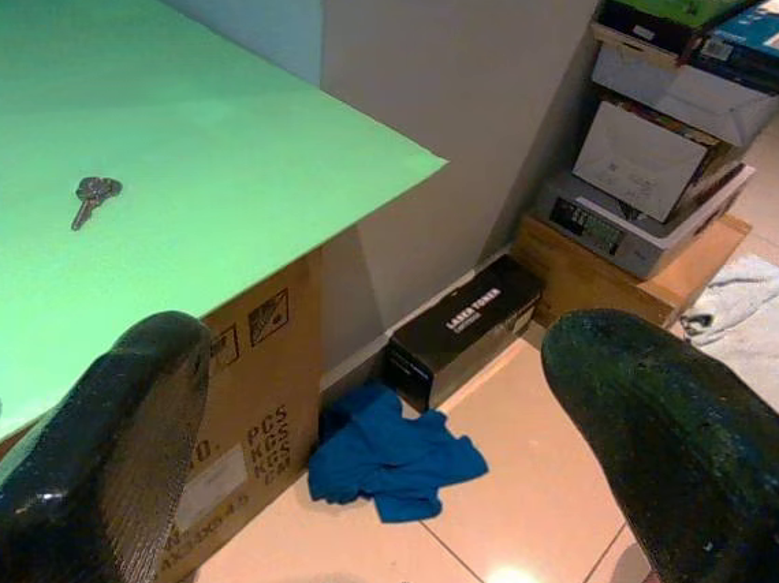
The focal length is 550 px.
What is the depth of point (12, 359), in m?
0.28
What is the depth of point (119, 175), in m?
0.39
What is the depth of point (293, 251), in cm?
34.2
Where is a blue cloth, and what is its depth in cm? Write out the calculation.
Pixel: (394, 452)
Edges: (380, 519), (415, 417)
Size in the image = √((415 - 380)² + (519 - 417)²) = 108 px
Physical size ≈ 16.6 cm
Distance = focal length · physical size / size in the image = 550 · 16.6 / 108 = 84.5 cm
